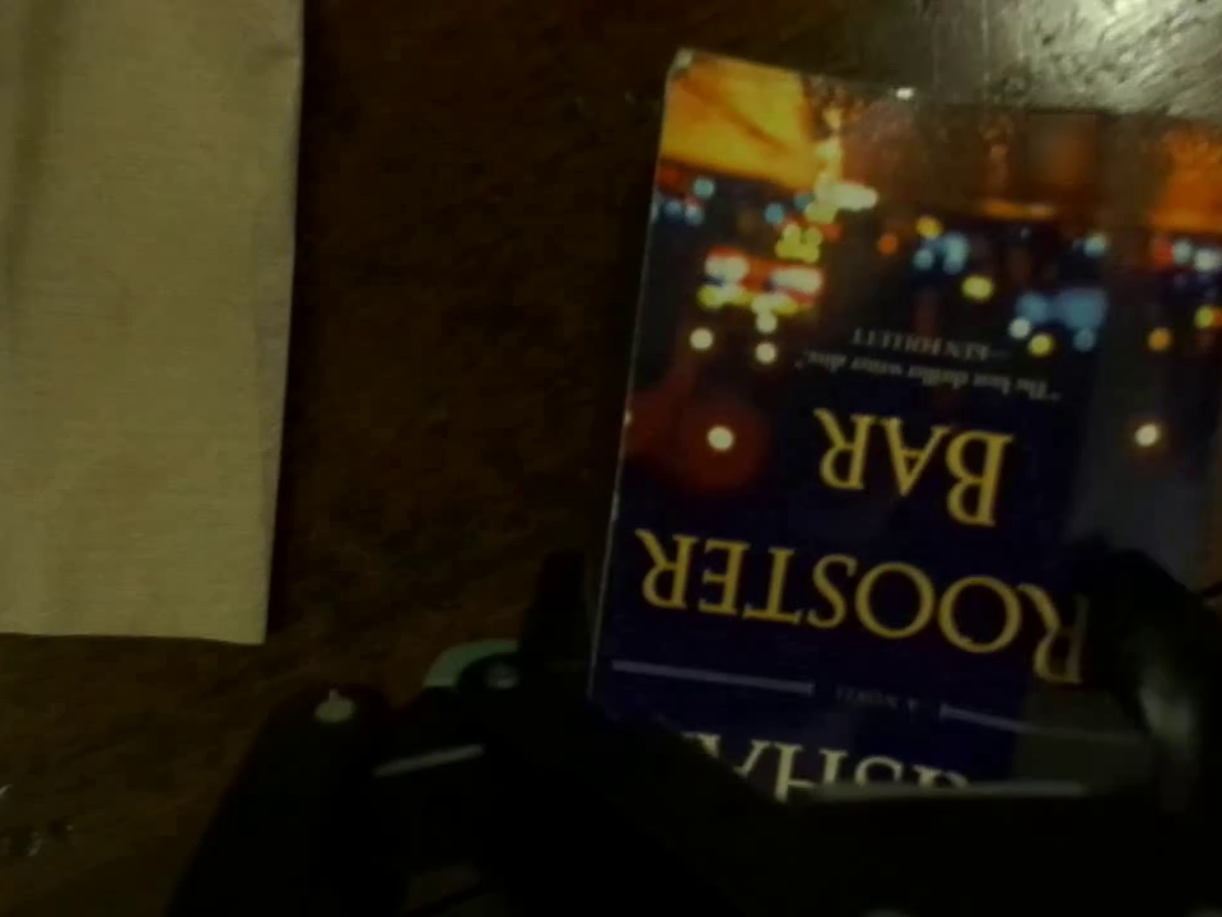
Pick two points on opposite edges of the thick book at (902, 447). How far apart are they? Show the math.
Actual size: about 10.0 cm
Edge pixels: (625, 408), (1208, 491)
Size in the image = sqrt((1208 - 625)^2 + (491 - 408)^2) = 589 px
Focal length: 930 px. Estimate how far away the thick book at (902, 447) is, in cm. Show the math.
Depth = focal length * actual size / size in the image = 930 * 10.0 / 589 = 15.8 cm
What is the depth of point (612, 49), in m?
0.192
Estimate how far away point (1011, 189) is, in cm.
15.5
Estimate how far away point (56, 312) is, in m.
0.203
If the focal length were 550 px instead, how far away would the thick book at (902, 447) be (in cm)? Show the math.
Depth = focal length * actual size / size in the image = 550 * 10.0 / 589 = 9.3 cm
